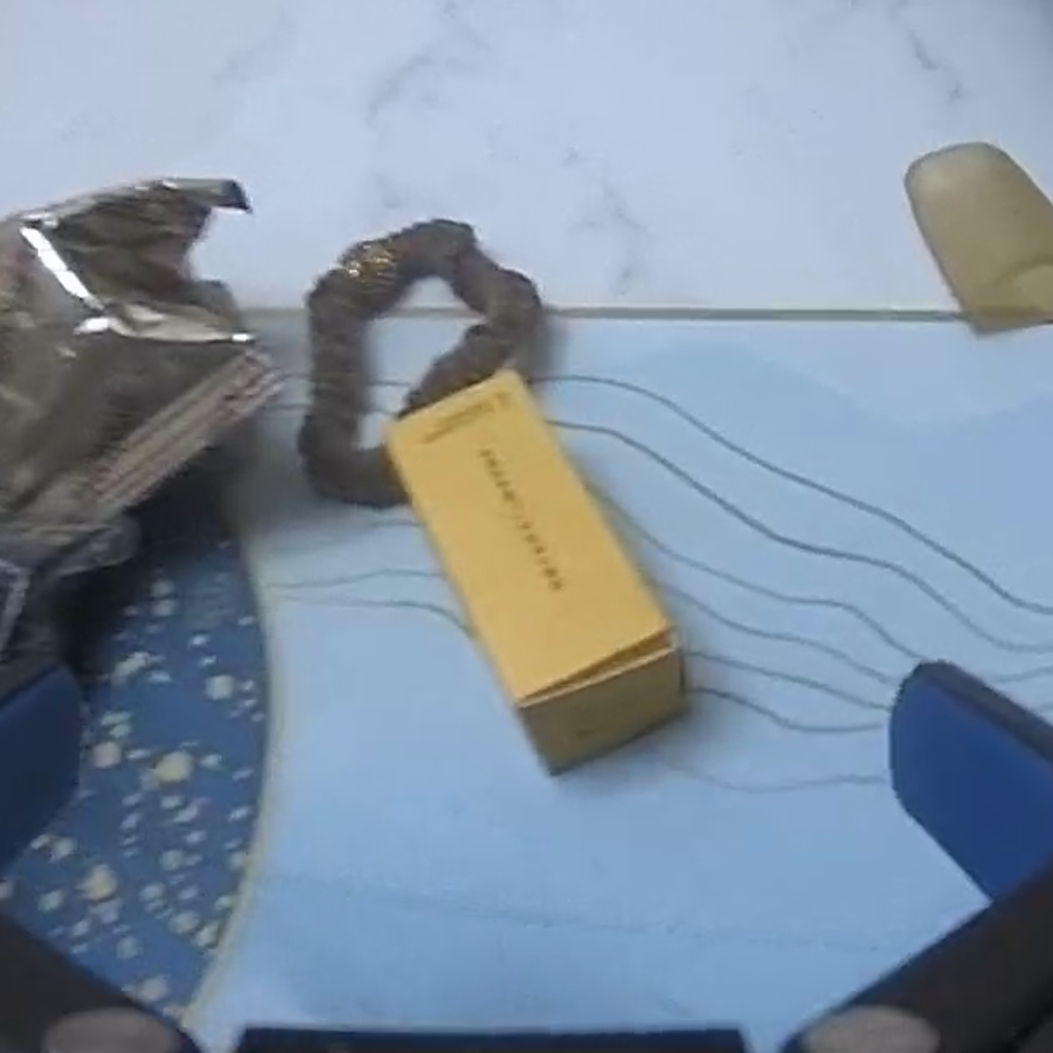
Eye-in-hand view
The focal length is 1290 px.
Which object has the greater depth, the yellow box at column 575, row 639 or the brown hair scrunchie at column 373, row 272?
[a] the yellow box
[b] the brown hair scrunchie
b
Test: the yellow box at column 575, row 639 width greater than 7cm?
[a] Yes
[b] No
b
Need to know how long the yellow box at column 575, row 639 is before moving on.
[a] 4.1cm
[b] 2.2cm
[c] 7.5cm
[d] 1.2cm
c
